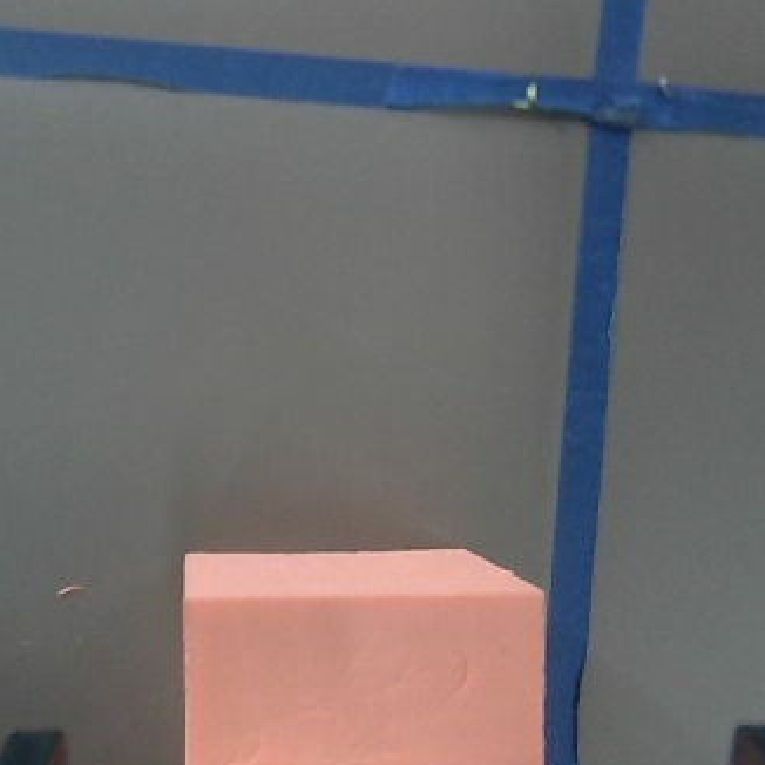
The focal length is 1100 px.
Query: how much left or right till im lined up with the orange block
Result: 0.4 centimeters left
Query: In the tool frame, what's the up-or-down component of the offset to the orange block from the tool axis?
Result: 0.2 centimeters up
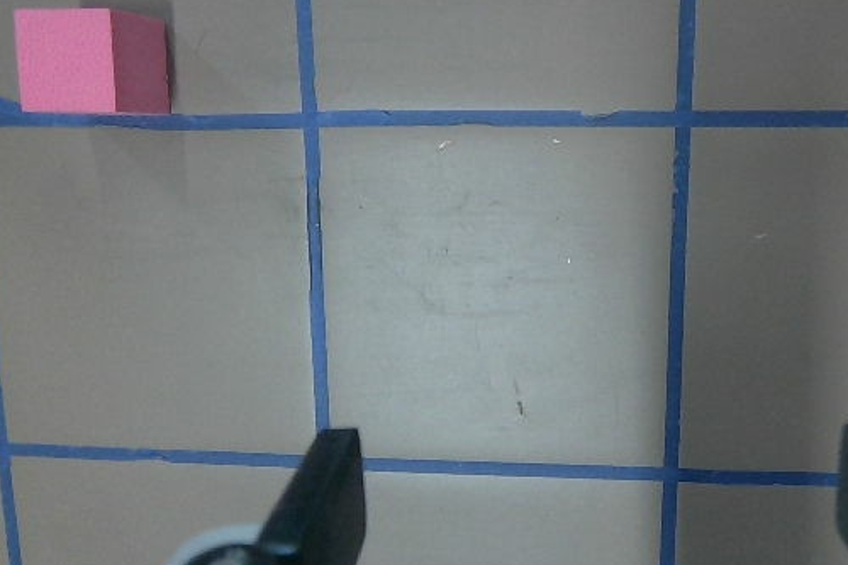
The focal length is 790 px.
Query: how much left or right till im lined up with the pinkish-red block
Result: 28.6 centimeters left
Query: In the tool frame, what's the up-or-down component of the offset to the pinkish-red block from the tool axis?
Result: 8.2 centimeters up
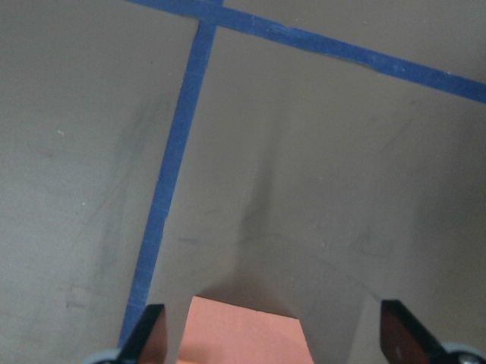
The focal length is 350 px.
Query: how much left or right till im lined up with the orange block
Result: 2.2 centimeters left
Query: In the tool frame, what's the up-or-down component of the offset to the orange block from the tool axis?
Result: 1.3 centimeters down
